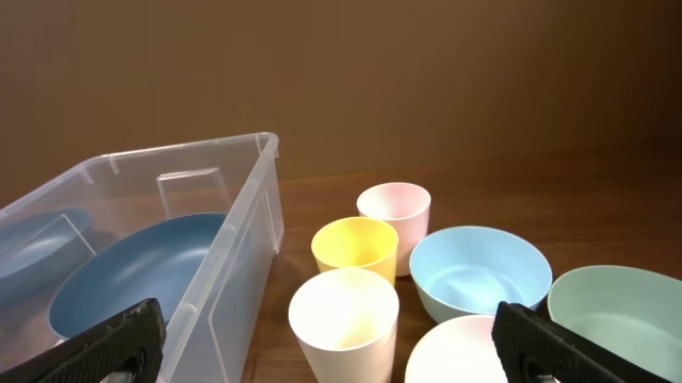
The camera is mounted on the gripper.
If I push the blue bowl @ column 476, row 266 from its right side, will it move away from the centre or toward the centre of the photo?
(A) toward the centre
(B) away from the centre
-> A
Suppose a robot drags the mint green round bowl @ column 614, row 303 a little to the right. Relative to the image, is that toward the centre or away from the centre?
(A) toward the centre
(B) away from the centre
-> B
